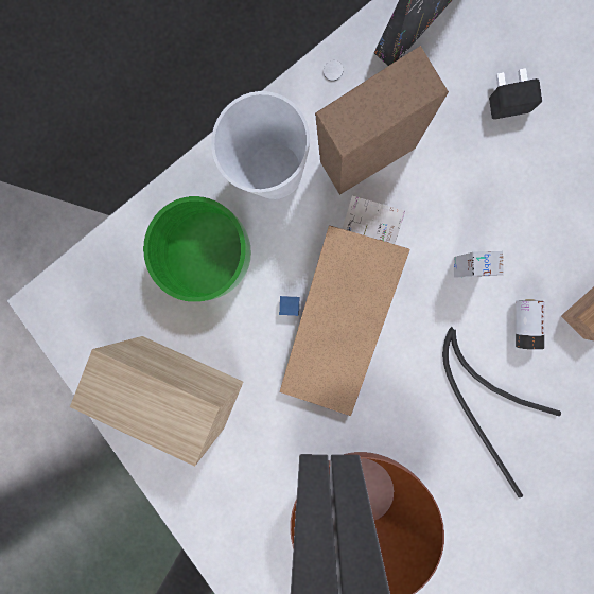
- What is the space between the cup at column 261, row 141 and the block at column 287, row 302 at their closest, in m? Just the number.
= 0.108
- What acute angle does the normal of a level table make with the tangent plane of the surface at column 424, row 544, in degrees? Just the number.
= 20
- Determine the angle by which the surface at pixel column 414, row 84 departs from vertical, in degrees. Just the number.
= 90
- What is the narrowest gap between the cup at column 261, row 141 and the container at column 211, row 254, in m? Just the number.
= 0.027
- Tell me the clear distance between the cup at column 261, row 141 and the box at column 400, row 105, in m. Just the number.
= 0.007
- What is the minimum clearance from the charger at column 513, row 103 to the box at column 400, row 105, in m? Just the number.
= 0.085
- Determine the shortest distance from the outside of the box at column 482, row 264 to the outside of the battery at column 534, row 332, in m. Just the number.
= 0.042
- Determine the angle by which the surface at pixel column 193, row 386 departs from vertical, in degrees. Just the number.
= 0
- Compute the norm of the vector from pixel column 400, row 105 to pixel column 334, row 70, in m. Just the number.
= 0.165
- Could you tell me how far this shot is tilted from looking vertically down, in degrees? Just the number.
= 6
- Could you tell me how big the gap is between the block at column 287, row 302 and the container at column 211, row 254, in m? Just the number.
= 0.046
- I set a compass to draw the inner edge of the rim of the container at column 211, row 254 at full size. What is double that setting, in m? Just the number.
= 0.101
